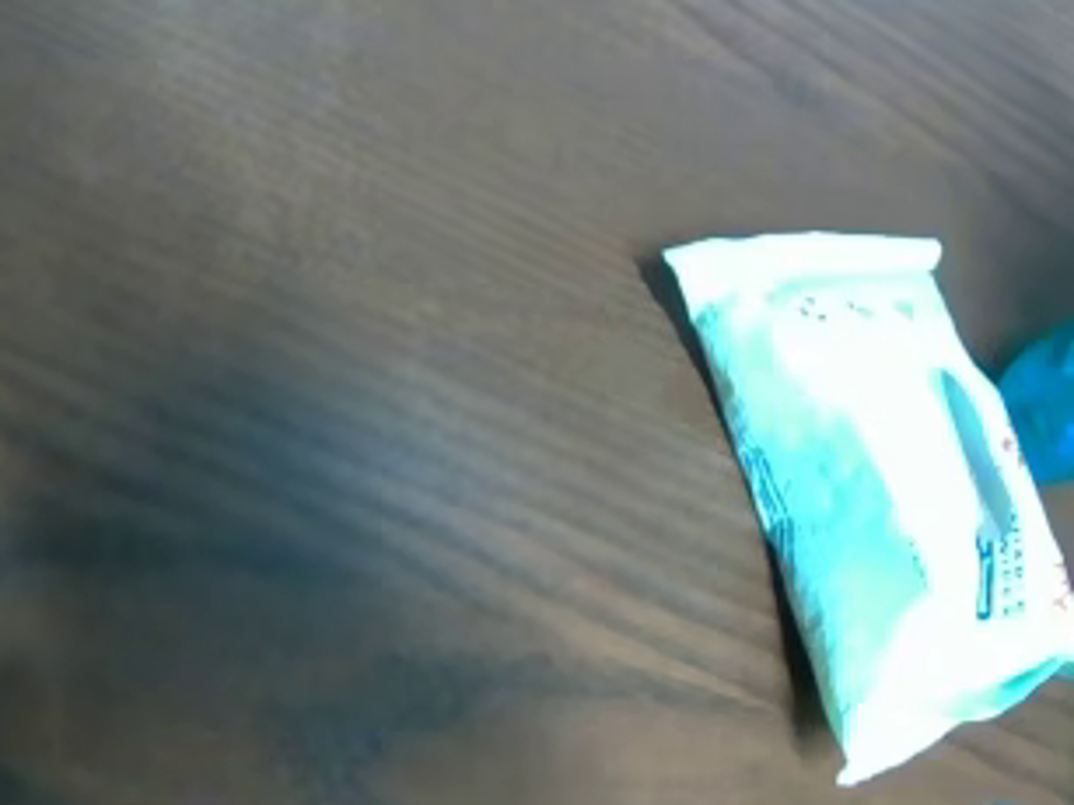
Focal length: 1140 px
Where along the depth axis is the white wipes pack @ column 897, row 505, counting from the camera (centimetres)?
23.3 cm

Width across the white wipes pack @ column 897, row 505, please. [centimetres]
5.6 cm

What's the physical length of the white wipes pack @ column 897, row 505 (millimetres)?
115 mm

